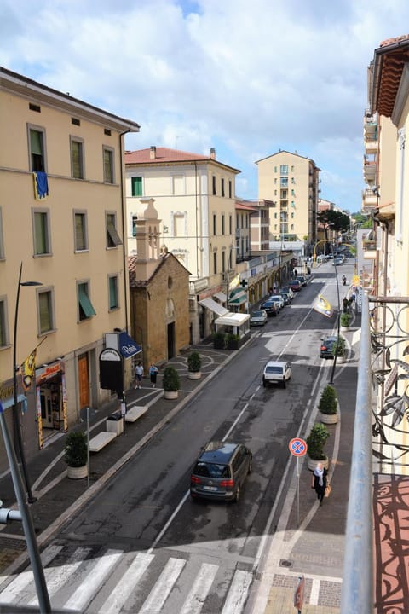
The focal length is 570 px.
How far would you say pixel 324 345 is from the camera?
4006cm

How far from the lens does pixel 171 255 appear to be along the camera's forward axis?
38812mm

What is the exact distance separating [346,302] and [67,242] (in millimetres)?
37535

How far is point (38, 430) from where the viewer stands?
23.2 metres

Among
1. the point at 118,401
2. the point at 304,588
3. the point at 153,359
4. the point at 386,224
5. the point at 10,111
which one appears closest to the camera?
the point at 304,588

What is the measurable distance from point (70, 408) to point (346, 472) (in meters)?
12.6

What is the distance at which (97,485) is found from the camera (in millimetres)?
20031

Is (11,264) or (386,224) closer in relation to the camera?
(11,264)

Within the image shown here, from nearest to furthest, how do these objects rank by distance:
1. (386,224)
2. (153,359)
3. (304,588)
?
(304,588) → (386,224) → (153,359)

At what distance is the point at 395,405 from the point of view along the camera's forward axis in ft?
26.4

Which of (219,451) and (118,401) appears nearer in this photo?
(219,451)

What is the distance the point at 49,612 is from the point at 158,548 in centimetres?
884

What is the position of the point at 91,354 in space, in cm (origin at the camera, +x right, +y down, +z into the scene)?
(-564, 236, 2848)

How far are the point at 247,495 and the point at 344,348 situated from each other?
22.3 metres

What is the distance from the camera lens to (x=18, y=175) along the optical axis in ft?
72.5

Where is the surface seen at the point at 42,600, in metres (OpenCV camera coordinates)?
(-2.06, 3.72, 7.23)

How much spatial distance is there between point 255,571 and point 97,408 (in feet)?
52.3

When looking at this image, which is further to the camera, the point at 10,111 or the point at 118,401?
the point at 118,401

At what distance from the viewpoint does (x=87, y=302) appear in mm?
27344

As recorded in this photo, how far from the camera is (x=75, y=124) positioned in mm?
26438

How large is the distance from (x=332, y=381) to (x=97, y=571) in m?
21.8

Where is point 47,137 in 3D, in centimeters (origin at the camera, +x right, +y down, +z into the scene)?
(-664, -714, 2408)

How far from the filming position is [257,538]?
53.6 ft
